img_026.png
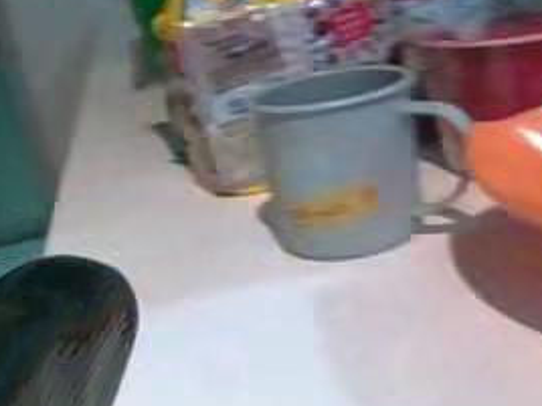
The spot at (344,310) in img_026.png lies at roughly 0.348 meters from the camera.
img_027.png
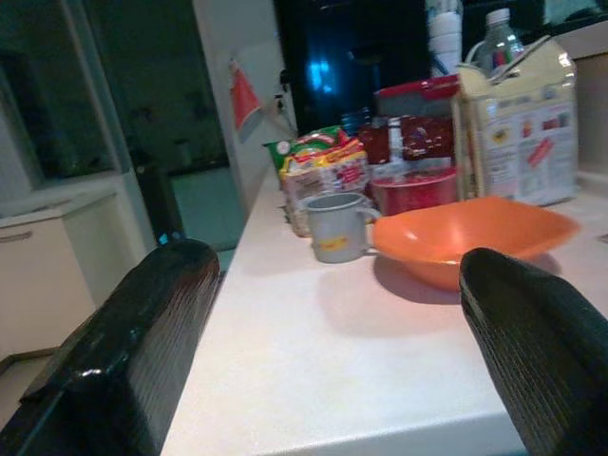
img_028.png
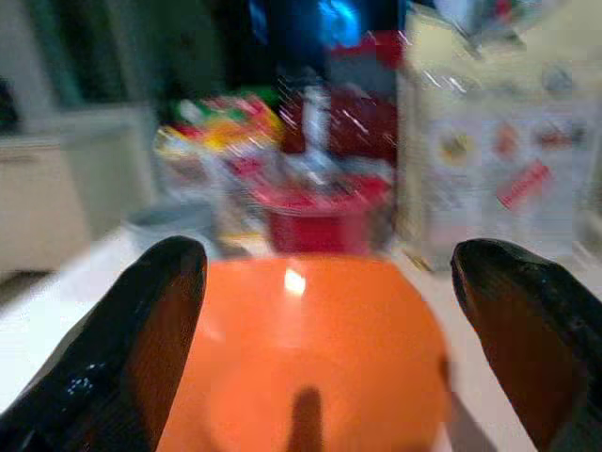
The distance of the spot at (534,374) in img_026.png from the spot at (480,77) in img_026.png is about 0.204 meters.
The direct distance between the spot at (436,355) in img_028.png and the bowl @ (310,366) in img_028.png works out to 0.089 meters.
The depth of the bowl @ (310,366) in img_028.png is 0.247 meters.
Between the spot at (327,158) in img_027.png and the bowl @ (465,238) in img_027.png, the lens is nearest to the bowl @ (465,238) in img_027.png.
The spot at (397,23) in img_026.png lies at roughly 0.518 meters from the camera.
